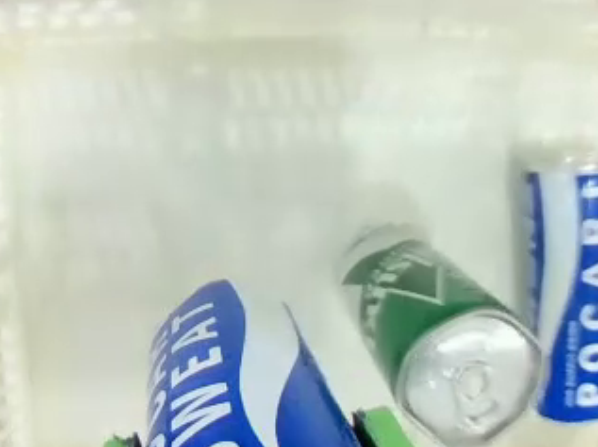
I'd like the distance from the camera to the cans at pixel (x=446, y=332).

approx. 21.6 centimeters

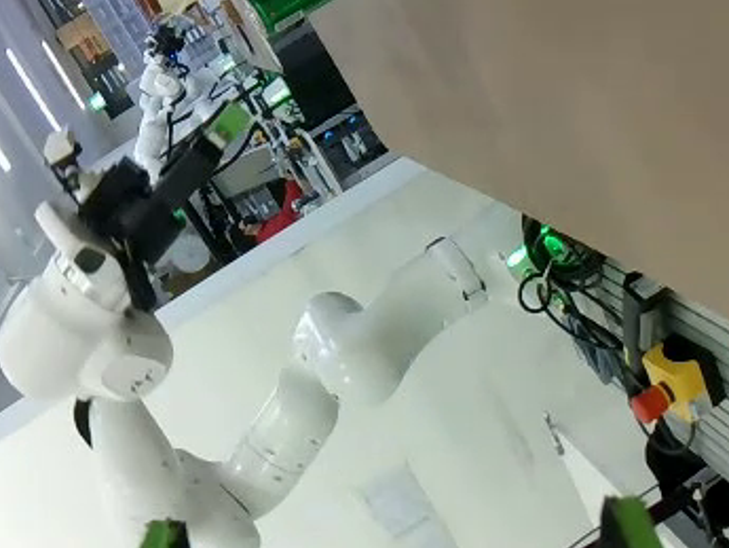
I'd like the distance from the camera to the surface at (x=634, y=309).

approx. 84.3 centimeters

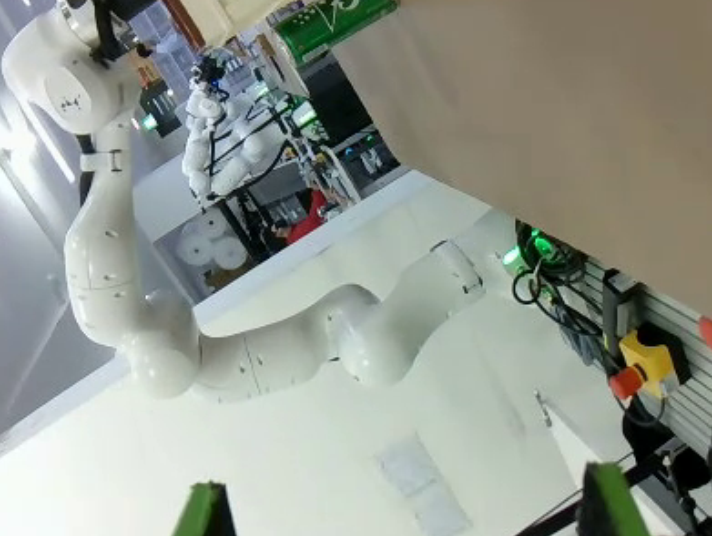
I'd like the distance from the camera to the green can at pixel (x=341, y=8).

approx. 65.8 centimeters

